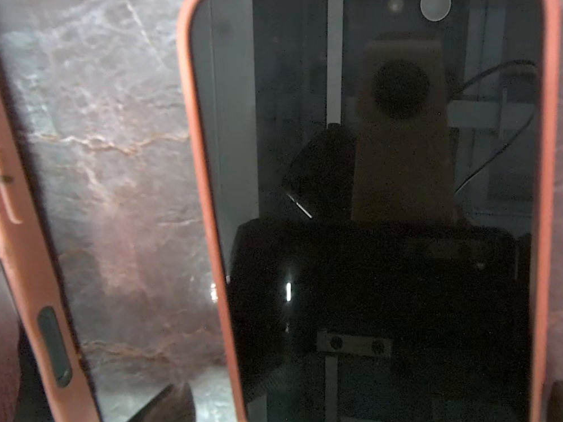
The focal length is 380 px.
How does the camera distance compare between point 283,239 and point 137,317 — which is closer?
point 283,239

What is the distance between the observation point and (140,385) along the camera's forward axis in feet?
0.40

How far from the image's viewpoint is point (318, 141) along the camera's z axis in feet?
0.26

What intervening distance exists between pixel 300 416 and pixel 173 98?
0.08 metres

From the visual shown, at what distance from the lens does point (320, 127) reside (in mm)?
79

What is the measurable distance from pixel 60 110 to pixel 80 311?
5.1 centimetres

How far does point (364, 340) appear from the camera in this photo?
0.290ft

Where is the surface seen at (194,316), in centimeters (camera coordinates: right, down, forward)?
(-2.2, 2.6, 11.1)

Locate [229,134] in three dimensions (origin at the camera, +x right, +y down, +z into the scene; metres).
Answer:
(-0.010, -0.015, 0.085)

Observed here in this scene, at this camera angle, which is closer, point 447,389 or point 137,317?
point 447,389

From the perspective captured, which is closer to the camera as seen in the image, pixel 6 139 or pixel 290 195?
pixel 290 195

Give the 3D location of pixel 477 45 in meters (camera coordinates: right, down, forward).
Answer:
(0.037, -0.030, 0.065)

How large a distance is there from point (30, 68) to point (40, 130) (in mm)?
14

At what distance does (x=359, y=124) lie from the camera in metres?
0.08

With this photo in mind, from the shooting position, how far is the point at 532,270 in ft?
0.24

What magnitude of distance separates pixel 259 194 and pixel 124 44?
46 millimetres

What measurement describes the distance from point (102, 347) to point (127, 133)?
0.189 feet

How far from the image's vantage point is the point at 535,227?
0.229ft

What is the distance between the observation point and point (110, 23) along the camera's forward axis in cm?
9.6

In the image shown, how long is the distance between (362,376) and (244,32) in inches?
3.02

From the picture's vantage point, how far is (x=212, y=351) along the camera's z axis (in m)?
0.11
